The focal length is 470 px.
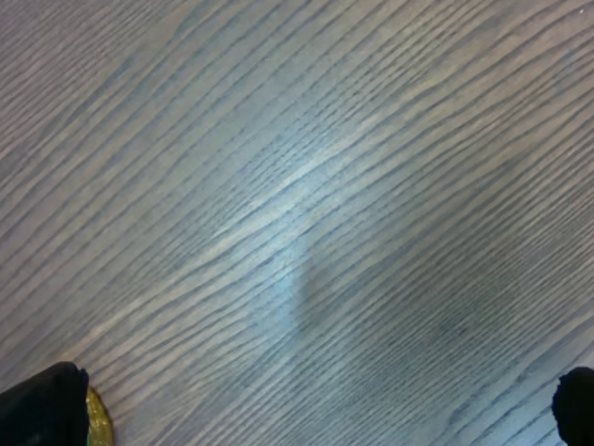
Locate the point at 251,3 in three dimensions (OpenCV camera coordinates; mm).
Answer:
(-27, -131, 282)

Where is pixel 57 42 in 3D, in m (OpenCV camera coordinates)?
(-0.146, -0.111, 0.300)

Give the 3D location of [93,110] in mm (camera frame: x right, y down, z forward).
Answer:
(-123, -69, 296)

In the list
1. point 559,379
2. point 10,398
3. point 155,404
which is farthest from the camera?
point 155,404

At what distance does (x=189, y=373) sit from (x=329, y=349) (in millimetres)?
84

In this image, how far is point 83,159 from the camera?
0.972ft

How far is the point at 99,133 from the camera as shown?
29.5cm

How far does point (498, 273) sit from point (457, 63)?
0.403ft

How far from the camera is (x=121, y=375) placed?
0.957 feet

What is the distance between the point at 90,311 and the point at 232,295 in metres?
0.087

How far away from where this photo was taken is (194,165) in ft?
0.940

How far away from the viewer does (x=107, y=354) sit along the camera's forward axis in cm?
29.3

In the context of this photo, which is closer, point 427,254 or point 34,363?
point 427,254

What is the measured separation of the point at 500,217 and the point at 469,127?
0.055 meters

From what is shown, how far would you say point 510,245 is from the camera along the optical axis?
260mm

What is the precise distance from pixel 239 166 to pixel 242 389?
0.430ft

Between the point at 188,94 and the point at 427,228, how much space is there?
0.162m

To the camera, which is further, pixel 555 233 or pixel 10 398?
pixel 555 233

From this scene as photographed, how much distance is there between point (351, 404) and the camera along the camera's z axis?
27.2 cm

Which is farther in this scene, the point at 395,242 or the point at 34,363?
the point at 34,363

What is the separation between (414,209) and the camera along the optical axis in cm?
26.8

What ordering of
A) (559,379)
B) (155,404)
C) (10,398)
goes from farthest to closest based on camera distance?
(155,404) > (559,379) > (10,398)

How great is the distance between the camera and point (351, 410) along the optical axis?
0.272 metres
